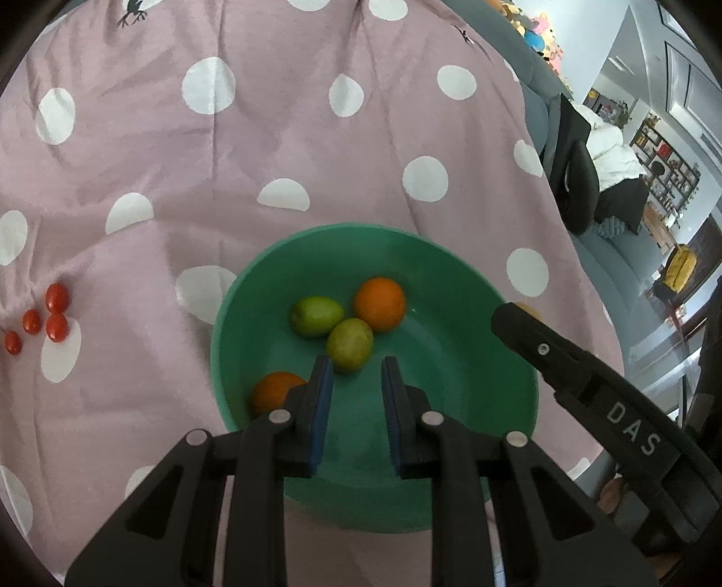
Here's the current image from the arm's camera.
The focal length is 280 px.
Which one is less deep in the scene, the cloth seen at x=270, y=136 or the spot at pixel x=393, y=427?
The spot at pixel x=393, y=427.
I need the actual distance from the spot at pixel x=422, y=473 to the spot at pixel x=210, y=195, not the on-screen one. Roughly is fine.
Around 35 centimeters.
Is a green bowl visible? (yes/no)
Yes.
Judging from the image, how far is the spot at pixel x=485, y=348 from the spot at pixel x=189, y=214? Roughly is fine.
Around 34 centimeters.
